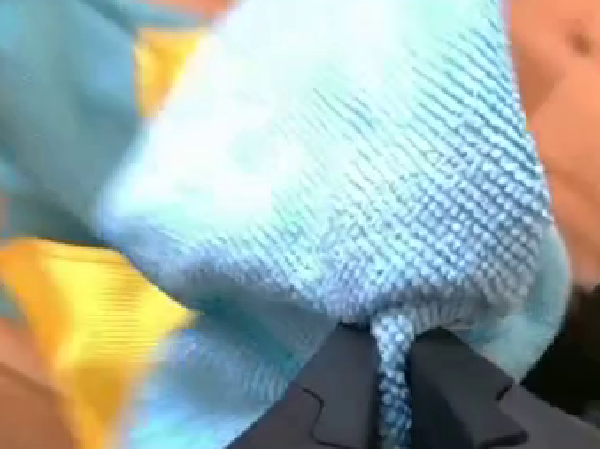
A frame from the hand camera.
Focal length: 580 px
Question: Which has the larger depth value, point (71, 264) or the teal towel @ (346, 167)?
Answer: point (71, 264)

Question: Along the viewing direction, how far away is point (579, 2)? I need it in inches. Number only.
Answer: 9.8

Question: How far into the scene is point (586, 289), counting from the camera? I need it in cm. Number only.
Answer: 25.4

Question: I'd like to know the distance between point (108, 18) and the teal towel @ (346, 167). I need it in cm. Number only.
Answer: 17.0

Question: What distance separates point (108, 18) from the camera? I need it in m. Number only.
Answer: 0.234

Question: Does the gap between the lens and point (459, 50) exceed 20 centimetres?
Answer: no

